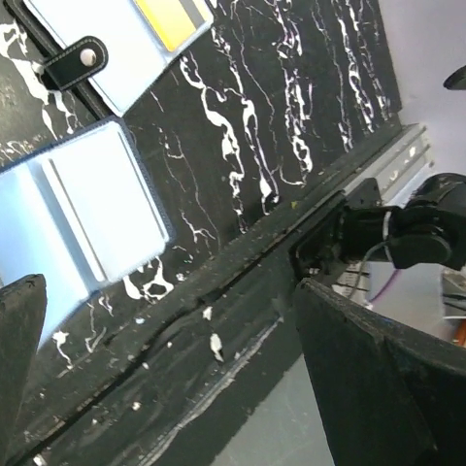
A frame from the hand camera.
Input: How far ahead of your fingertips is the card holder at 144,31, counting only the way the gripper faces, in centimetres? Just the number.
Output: 23.7
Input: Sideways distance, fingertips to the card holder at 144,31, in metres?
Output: 0.021 left
